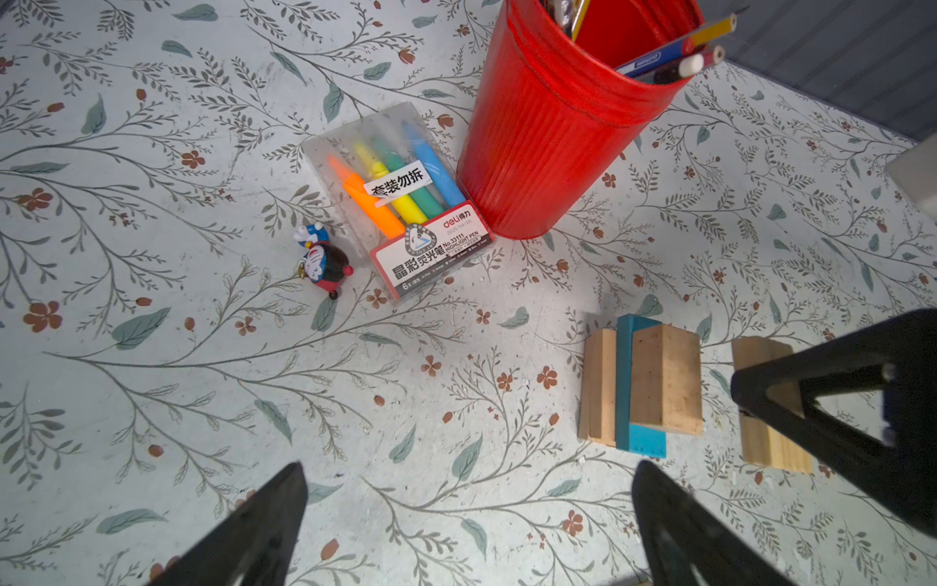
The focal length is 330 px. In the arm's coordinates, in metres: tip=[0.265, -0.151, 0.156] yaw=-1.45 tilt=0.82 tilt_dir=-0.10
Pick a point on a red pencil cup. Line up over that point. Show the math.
Red pencil cup: at (561, 113)
Going straight down, the gripper lands at: (418, 443)
Offset right in the picture ≈ 0.055 m
Offset up in the picture ≈ 0.154 m
Picture right, in the arm's axes = (cos(yaw), sin(yaw)) = (cos(-1.45), sin(-1.45)) = (0.121, -0.993)
Picture up, in the arm's axes = (-sin(yaw), cos(yaw)) = (0.993, 0.121)
Move = offset right × picture right + offset up × picture up = 0.055 × (0.121, -0.993) + 0.154 × (0.993, 0.121) = (0.160, -0.036) m
Target = tip + move = (0.265, -0.151) + (0.160, -0.036) = (0.425, -0.187) m
Distance to move = √(0.160² + (-0.036)²) = 0.164 m
Already lined up (within 0.02 m)? 0.164 ≥ 0.02, so no
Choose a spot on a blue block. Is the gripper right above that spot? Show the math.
Blue block: at (642, 440)
Going straight down, the gripper lands at: (418, 443)
Offset right in the picture ≈ 0.144 m
Offset up in the picture ≈ 0.001 m
Picture right, in the arm's axes = (cos(yaw), sin(yaw)) = (cos(-1.45), sin(-1.45)) = (0.121, -0.993)
Picture up, in the arm's axes = (-sin(yaw), cos(yaw)) = (0.993, 0.121)
Move = offset right × picture right + offset up × picture up = 0.144 × (0.121, -0.993) + 0.001 × (0.993, 0.121) = (0.018, -0.143) m
Target = tip + move = (0.265, -0.151) + (0.018, -0.143) = (0.283, -0.294) m
Distance to move = √(0.018² + (-0.143)²) = 0.144 m
Lined up (within 0.02 m)? 0.144 ≥ 0.02, so no
